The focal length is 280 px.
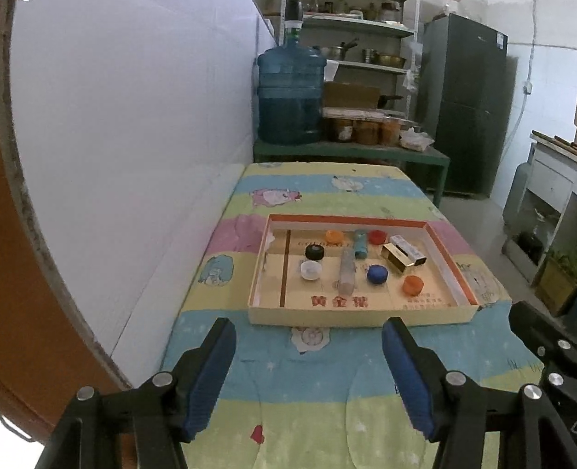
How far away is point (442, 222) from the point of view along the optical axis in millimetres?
563

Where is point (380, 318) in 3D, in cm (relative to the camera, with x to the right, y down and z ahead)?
(10.9, 10.0, 31.2)

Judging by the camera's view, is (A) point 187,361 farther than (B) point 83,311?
No

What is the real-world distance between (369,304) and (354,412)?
156 millimetres

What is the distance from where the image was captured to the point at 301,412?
9.21 inches

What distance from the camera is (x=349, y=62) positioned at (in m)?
1.743

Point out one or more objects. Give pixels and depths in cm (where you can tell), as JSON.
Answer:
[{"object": "shallow cardboard tray", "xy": [360, 318], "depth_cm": 31.3}, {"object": "teal tube", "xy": [360, 243], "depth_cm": 45.7}, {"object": "orange cap", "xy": [412, 285], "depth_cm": 37.1}, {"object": "gold box", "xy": [399, 258], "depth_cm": 41.2}, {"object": "blue water jug", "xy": [291, 97]}, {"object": "blue cap", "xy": [377, 275], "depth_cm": 38.7}]

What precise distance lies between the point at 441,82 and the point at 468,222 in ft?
3.443

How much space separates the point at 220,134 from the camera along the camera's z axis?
1.838 ft

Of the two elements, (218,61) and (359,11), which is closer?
(218,61)

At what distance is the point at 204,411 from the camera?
0.074 meters

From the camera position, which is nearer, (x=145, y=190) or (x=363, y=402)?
(x=363, y=402)

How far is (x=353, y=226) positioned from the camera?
50.5cm

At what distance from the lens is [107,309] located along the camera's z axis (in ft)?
0.654

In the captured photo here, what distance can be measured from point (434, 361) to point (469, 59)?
2.294 meters

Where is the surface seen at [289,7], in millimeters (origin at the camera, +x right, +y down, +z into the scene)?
(-18, -869, 821)

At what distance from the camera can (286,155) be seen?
42.66 inches

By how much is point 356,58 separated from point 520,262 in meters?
1.904
